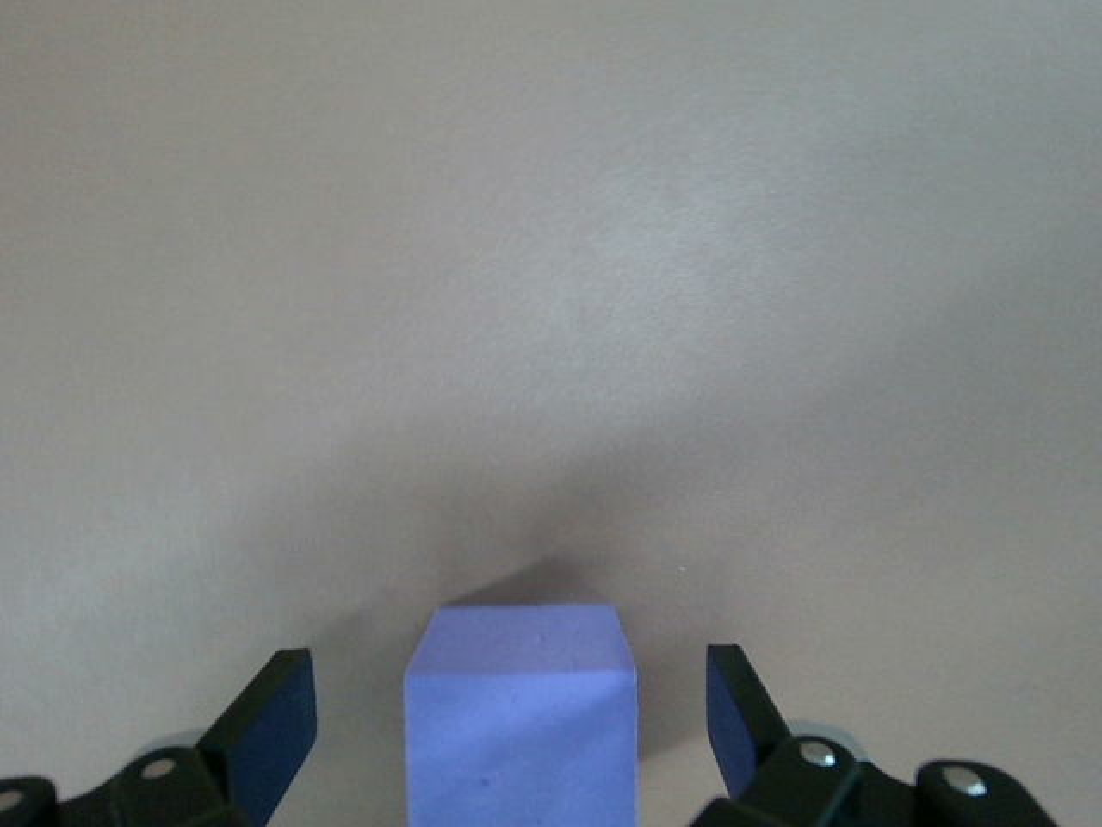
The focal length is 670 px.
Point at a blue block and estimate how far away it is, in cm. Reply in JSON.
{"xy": [522, 710], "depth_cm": 17.0}
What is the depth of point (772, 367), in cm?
22.4
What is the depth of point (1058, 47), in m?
0.222
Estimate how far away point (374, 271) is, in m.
0.220
